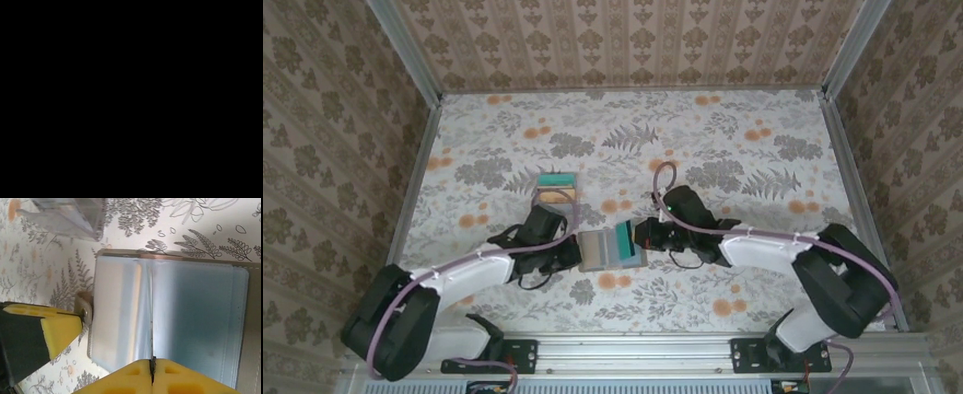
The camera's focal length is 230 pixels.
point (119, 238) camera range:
19.9 centimetres.
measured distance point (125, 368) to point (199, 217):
10.5 centimetres.
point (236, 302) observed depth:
11.7 centimetres.
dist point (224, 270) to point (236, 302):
1.8 centimetres.
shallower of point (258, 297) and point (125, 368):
Point (125, 368).
